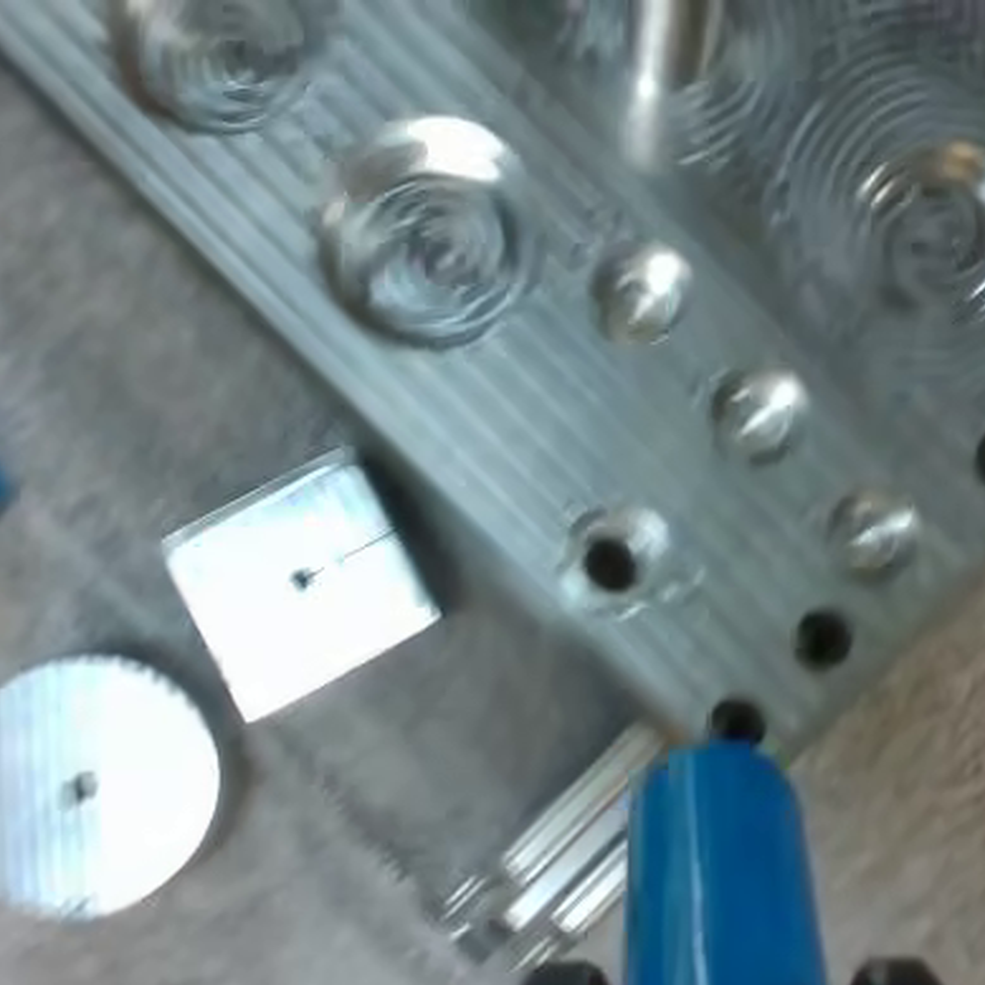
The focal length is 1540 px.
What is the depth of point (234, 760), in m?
0.329
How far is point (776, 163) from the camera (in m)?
0.279
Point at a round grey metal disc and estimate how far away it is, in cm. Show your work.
Pixel: (84, 773)
Edge pixels: (84, 657), (84, 917)
Span in the image = 917 − 657 = 260 px
Physical span ≈ 5.1 cm
Distance from the camera = focal length × physical span / span in the image = 1540 × 5.1 / 260 = 30.2 cm
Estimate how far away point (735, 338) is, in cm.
27.9
